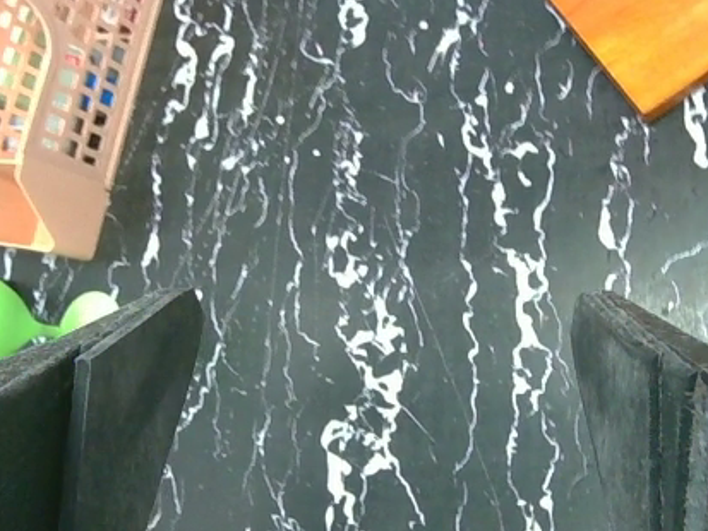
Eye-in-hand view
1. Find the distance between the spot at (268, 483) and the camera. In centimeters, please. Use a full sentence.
From where the picture was taken, the spot at (268, 483) is about 48.5 cm away.
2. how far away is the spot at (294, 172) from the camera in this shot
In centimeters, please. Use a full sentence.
The distance between the lens and the spot at (294, 172) is 52.6 cm.
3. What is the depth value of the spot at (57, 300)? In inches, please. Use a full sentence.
Relative to the camera, the spot at (57, 300) sits at a depth of 24.5 in.
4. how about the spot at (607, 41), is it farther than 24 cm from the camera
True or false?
True
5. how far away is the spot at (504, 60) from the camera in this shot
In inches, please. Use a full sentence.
The depth of the spot at (504, 60) is 18.0 in.
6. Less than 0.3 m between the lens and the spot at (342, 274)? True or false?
False
